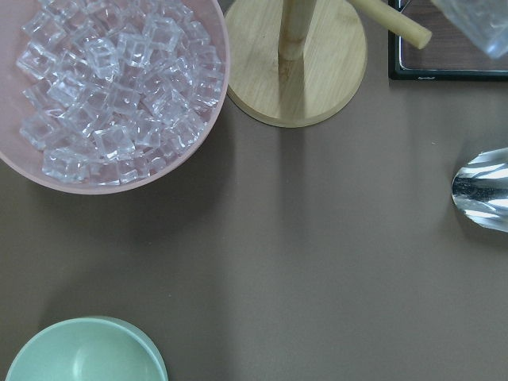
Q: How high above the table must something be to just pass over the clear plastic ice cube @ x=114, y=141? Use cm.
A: Its top is 6.6cm up.
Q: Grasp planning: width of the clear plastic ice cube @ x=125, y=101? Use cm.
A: It's about 2.2cm across.
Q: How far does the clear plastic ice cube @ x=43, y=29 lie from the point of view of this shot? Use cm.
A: 31.3cm or so.
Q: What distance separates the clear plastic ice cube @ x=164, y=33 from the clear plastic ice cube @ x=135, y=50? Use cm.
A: They're about 2.9cm apart.
